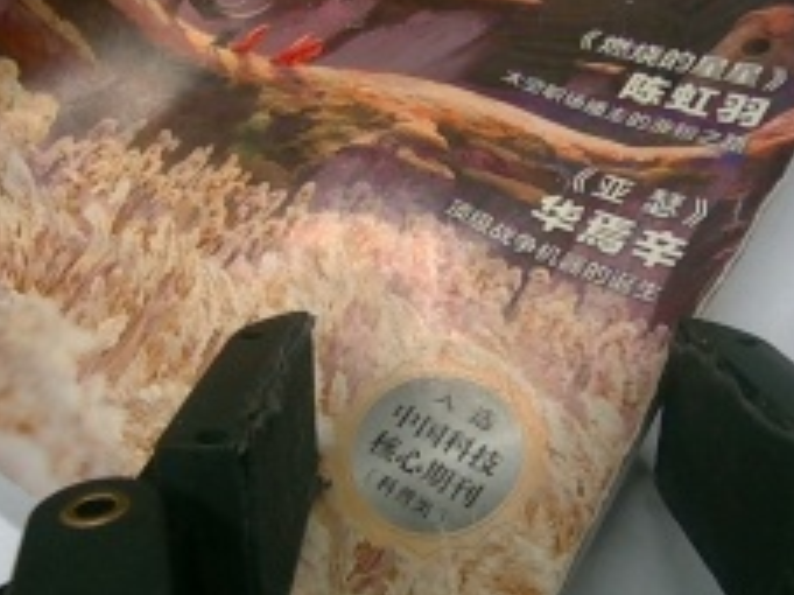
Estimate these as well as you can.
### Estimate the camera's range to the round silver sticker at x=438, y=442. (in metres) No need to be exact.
~0.10 m

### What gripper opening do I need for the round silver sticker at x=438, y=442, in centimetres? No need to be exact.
~2 cm

